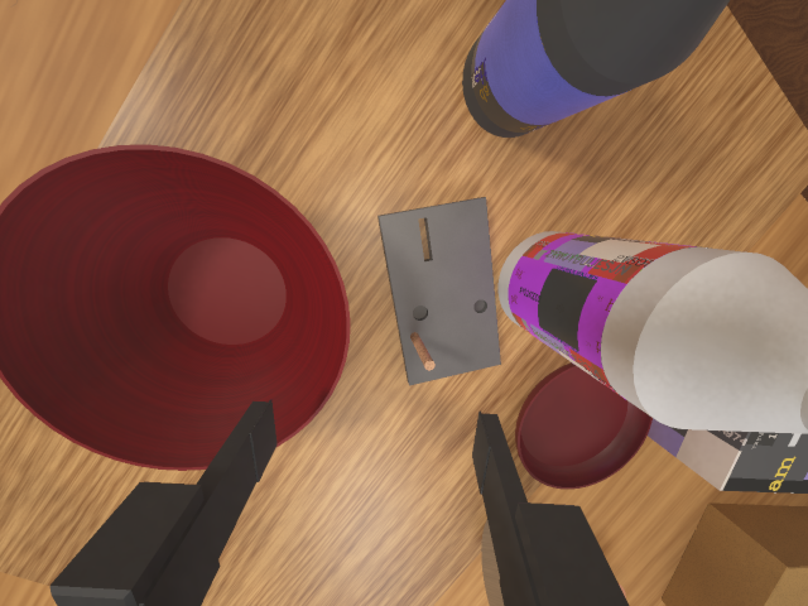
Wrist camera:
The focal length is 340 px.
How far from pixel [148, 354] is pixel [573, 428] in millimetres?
287 mm.
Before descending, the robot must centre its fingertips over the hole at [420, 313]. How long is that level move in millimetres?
40 mm.
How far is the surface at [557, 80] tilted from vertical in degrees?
0°.
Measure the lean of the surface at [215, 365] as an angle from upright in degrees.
34°.
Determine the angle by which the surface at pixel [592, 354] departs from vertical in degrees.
0°.
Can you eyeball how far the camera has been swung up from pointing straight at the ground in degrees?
18°.
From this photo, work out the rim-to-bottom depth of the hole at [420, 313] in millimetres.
4 mm.
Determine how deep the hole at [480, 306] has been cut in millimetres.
5 mm.
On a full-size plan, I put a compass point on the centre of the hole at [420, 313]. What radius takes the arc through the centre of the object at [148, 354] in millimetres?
113 mm.
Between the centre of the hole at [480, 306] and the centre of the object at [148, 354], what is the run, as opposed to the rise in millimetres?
152 mm.
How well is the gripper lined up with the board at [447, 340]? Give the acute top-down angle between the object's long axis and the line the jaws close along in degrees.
78°.
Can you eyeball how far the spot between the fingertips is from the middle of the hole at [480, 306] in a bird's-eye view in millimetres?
78 mm.
